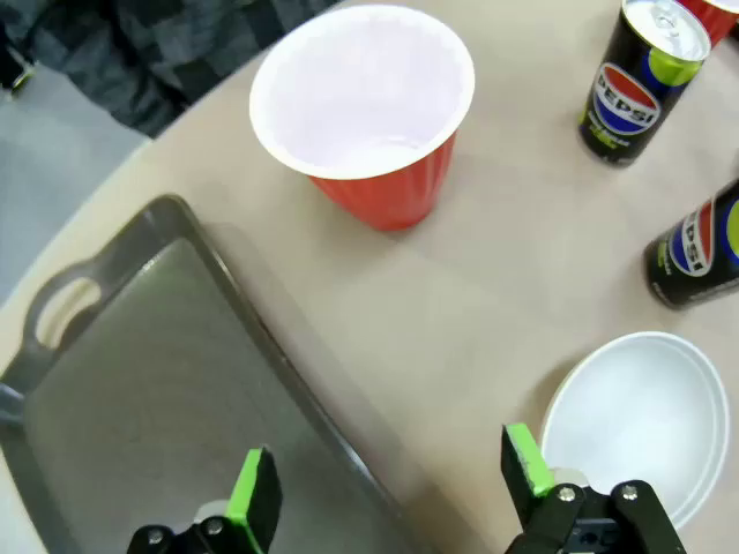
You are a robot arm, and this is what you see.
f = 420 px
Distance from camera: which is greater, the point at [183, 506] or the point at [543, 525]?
From the camera's viewpoint, the farther of the point at [183, 506] and the point at [543, 525] is the point at [183, 506].
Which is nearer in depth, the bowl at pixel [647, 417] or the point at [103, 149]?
Of the two, the bowl at pixel [647, 417] and the point at [103, 149], the one nearest the camera is the bowl at pixel [647, 417].
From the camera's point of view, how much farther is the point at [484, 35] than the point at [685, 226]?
The point at [484, 35] sits deeper in the scene than the point at [685, 226], by 10.3 centimeters.
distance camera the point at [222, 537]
Seen from the camera, the point at [222, 537] lies at a depth of 8.7 centimeters.
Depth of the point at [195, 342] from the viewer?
In this image, the depth of the point at [195, 342] is roughly 23.2 centimeters.
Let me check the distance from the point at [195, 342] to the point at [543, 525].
Measured point to point, the point at [195, 342] and the point at [543, 525] are 20.8 centimeters apart.
